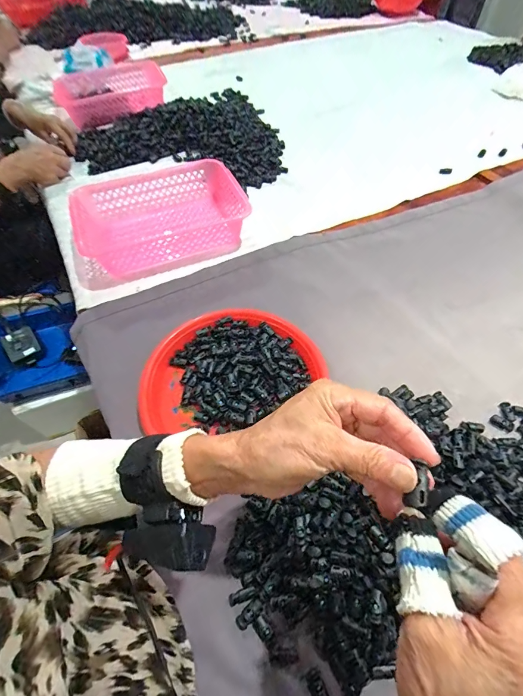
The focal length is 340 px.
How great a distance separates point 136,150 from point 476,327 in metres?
0.88

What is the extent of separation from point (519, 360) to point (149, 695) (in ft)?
2.00

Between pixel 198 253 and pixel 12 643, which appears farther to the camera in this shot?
pixel 198 253

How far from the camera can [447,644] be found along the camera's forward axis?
15.2cm

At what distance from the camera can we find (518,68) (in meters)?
1.01

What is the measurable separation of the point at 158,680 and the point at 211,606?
71mm

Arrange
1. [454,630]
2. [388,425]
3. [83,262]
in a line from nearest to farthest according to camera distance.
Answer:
[454,630] → [388,425] → [83,262]

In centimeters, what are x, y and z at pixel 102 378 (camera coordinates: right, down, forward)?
(-29.9, 5.8, 64.7)

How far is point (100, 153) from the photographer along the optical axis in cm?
88.9

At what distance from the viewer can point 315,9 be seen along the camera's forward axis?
1596mm

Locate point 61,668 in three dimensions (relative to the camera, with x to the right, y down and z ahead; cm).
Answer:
(-14.1, 22.7, 24.3)

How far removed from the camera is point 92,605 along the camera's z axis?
31.8 cm

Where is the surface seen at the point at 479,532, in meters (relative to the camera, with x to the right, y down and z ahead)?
(0.106, 0.089, 0.167)

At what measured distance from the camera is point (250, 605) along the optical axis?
1.168ft

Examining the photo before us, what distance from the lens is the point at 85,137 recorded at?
901 millimetres

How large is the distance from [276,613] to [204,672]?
0.278 feet

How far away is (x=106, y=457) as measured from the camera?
27.8cm

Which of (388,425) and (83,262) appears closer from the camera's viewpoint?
(388,425)

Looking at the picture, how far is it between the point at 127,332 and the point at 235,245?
0.896ft

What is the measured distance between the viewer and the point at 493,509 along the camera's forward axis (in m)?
0.37

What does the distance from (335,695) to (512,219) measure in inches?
33.14

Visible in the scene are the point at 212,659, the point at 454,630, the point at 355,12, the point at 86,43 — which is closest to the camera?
the point at 454,630

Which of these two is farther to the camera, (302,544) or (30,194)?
(30,194)
